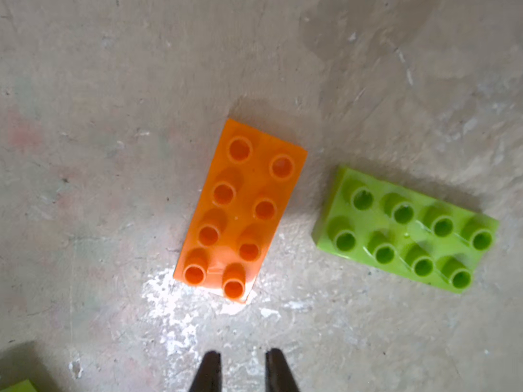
Q1. Before grasping, in my camera's picture, do I need to go up or down to point straight at the orange brick at (240, 208)?
A1. up

Q2. how should u move the fingers to reach the lime-green brick at (404, 229) (side, height, depth)
A2. right: 6.2 centimeters, then up: 1.7 centimeters, then forward: 4.2 centimeters

Q3. State the lateral offset of the orange brick at (240, 208) with respect to the gripper tips.
A3. left: 0.1 centimeters

